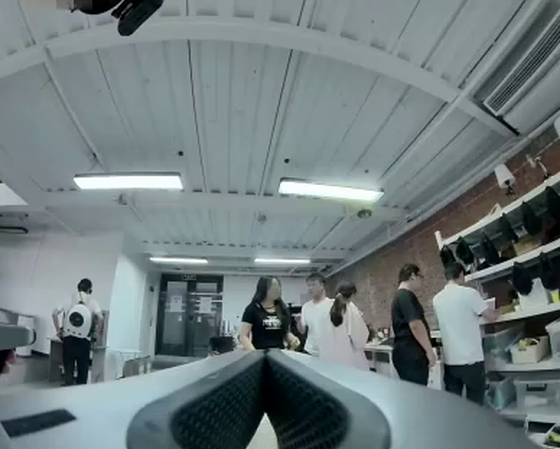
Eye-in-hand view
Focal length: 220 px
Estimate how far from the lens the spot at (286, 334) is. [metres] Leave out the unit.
1.87
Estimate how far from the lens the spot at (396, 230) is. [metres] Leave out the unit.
3.70
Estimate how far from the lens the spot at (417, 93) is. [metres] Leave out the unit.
1.72
